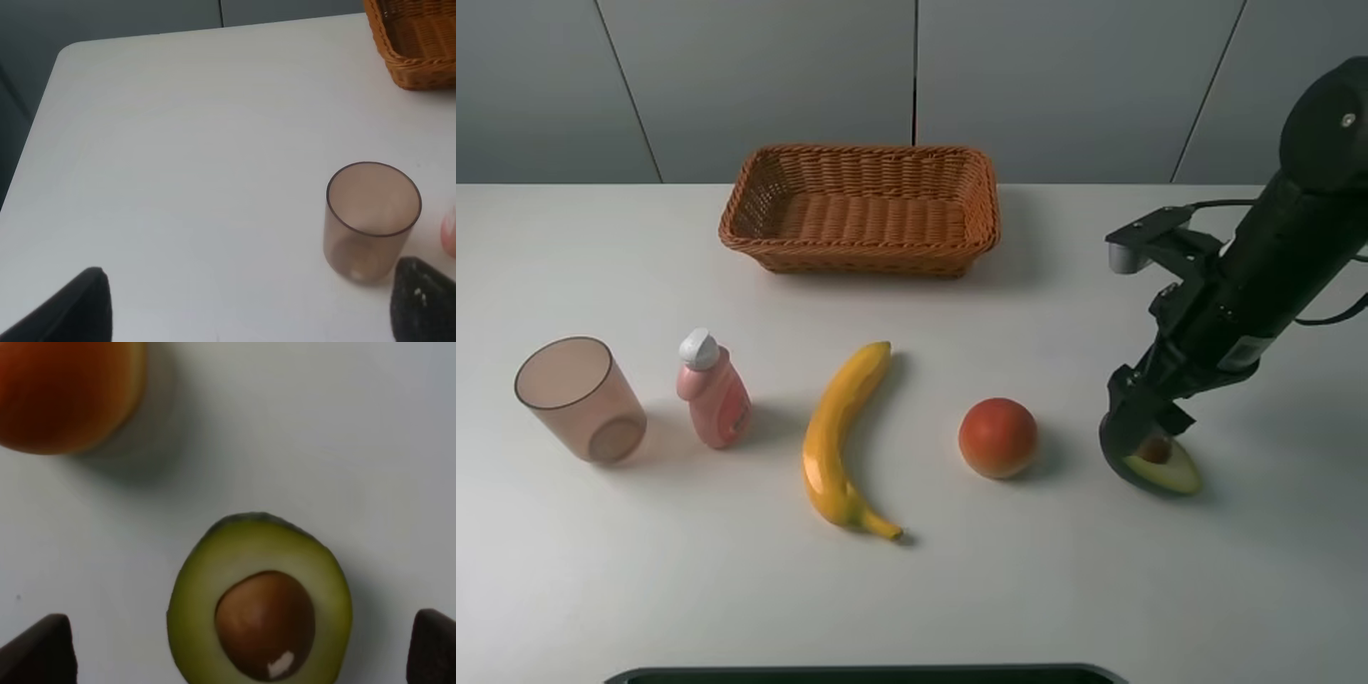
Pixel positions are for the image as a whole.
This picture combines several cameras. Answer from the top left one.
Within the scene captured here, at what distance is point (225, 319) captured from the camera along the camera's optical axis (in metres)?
0.35

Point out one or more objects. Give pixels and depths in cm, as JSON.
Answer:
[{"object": "cup", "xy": [372, 221], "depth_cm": 35.4}]

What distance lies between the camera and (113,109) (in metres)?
0.56

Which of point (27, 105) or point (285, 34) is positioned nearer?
point (285, 34)

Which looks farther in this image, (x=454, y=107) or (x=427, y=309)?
(x=454, y=107)

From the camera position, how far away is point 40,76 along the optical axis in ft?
3.16

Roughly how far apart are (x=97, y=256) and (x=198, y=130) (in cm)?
21.6

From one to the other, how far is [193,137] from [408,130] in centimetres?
29.5

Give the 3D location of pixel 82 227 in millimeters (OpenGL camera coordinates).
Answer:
(-175, -86, -428)

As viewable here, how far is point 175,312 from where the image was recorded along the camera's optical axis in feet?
1.17

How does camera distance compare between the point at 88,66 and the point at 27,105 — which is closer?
the point at 88,66

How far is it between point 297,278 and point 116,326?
0.622 feet

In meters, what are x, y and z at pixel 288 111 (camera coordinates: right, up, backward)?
(0.093, 0.067, -0.524)

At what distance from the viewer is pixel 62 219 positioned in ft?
1.44

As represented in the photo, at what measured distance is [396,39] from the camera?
58.8 centimetres

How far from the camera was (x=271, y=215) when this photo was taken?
0.41 m

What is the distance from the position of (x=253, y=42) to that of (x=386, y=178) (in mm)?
401

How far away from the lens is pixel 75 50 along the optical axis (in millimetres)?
682
